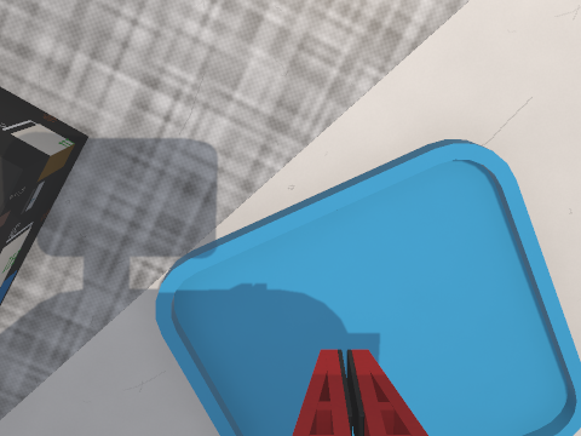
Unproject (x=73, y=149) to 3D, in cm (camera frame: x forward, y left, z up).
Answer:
(22.6, 8.2, 2.6)

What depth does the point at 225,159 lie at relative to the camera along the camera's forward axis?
24.5 cm

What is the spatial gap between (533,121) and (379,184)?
0.230 feet

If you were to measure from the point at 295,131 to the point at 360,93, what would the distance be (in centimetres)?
3.0

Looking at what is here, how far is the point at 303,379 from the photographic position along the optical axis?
271 mm

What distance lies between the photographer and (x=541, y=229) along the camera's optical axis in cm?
25.8

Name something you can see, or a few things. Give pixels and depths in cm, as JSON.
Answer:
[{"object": "tray", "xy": [391, 290], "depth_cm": 26.0}]

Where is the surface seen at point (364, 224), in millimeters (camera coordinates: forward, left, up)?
(251, -32, -3)

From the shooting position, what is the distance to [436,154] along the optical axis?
23.6cm

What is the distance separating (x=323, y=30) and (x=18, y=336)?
18.6 centimetres

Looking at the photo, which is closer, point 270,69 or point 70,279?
point 270,69

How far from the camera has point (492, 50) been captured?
0.774 feet

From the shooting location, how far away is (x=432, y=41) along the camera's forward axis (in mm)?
234

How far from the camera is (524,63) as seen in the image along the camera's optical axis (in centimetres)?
23.8

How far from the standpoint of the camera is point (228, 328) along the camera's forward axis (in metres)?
0.263

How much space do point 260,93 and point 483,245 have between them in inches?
4.51

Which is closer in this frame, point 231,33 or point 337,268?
point 231,33
